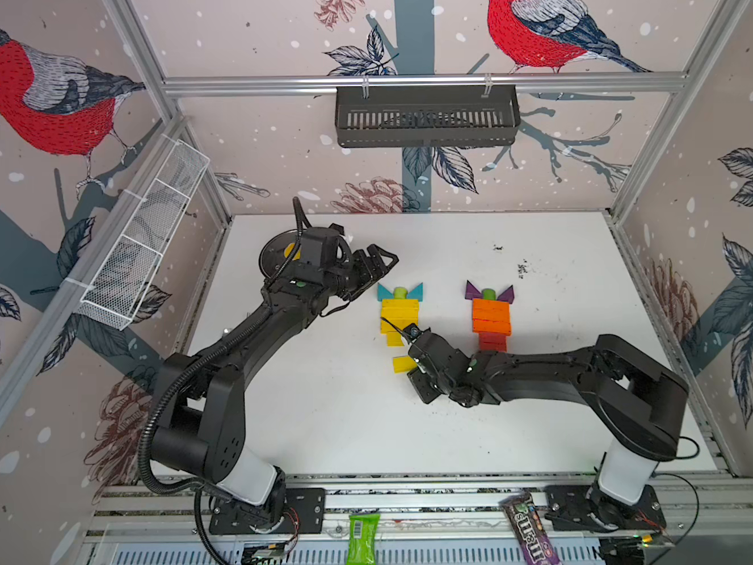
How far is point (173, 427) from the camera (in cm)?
46.0
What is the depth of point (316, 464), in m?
0.811
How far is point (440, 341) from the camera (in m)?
0.712
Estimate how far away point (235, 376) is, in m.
0.456
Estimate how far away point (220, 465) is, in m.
0.451
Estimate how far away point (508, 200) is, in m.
1.246
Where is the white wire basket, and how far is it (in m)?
(131, 263), 0.843 m
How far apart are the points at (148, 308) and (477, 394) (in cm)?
74.7
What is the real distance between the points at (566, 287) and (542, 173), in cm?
33.2
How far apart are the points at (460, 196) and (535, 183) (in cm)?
21.9
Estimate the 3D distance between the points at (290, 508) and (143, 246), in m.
0.550
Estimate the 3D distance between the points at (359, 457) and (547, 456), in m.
0.371
